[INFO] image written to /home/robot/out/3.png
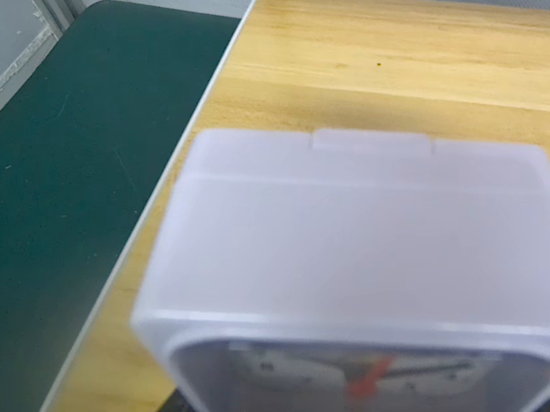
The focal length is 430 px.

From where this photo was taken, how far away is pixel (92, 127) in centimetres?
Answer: Looks like 42.0 cm.
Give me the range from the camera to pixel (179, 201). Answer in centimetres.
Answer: Somewhere near 7.0 cm.
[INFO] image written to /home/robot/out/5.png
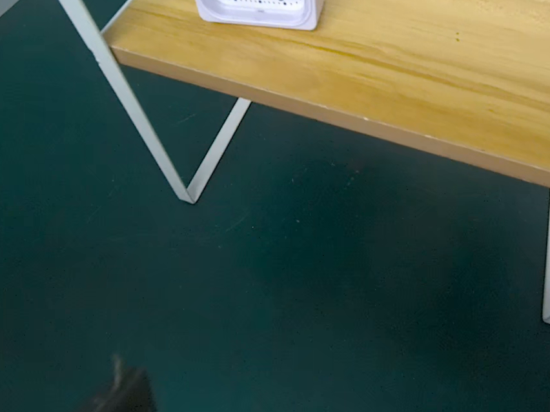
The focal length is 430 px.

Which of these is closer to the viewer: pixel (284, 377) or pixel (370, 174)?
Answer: The nearer one is pixel (284, 377).
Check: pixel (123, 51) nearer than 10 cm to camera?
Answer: No
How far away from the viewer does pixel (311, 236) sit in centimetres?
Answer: 35.1 cm from the camera.
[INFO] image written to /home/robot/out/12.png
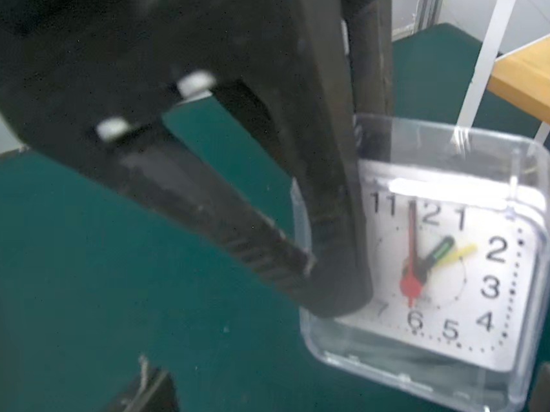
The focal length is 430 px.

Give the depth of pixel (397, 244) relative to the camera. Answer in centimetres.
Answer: It's 9.9 cm away.
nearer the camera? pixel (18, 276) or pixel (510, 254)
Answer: Should be pixel (510, 254).
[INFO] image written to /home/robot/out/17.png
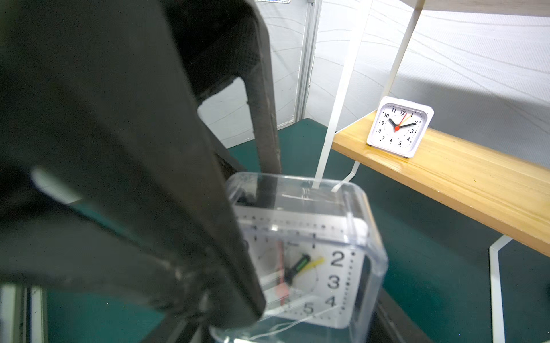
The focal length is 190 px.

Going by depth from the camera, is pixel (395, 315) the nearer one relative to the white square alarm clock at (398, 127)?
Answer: Yes
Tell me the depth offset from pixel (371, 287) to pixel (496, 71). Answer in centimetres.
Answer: Around 32.9 cm, I think.
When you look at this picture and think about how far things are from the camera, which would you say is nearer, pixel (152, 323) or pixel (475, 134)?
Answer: Pixel (152, 323) is in front.
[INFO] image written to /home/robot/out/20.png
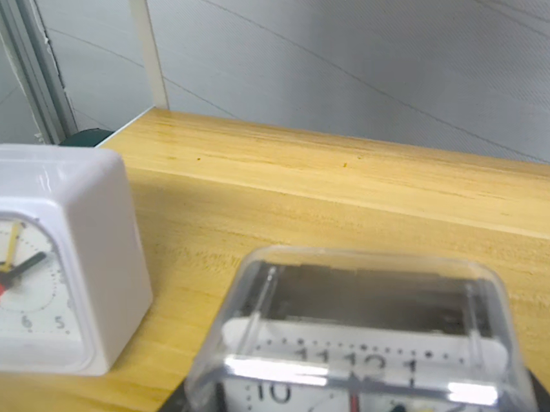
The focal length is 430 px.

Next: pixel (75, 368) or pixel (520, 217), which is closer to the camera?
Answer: Pixel (75, 368) is the nearer one.
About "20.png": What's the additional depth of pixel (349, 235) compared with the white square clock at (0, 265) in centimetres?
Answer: I'd say 4.9 cm.
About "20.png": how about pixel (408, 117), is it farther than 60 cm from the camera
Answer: No
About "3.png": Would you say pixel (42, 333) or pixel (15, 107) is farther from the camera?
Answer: Pixel (15, 107) is the farther one.
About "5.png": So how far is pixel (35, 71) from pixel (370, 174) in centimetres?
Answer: They're about 34.9 cm apart.
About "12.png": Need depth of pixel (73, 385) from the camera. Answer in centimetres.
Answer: Its depth is about 32.1 cm.
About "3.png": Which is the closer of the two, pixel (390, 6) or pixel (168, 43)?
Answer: Pixel (390, 6), it seems.
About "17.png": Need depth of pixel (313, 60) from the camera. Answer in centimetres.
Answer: The depth is 66.2 cm.
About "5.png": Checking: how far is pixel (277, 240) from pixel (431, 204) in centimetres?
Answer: roughly 13.0 cm
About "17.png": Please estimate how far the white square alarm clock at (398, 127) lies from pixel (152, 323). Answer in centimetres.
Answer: I'd say 37.3 cm.
